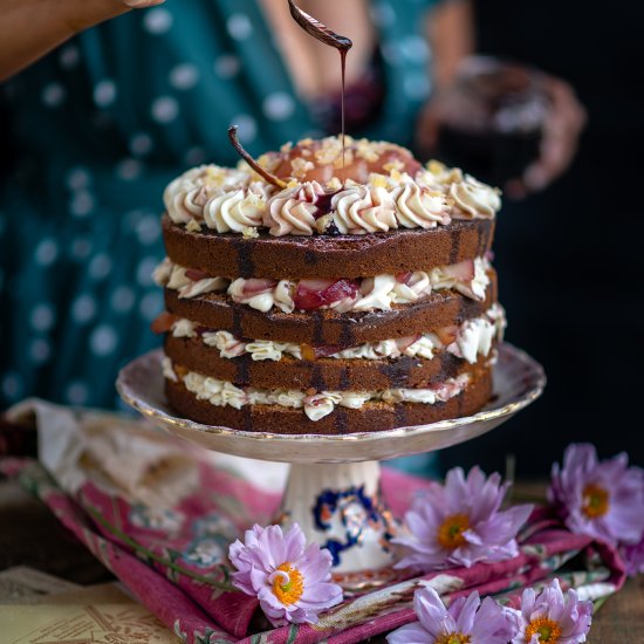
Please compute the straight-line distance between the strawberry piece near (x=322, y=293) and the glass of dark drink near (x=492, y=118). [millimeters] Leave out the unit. 440
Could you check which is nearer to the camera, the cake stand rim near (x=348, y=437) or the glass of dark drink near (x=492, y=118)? cake stand rim
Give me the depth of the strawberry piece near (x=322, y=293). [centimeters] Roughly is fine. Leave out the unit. 77
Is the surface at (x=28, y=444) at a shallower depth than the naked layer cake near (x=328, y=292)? no
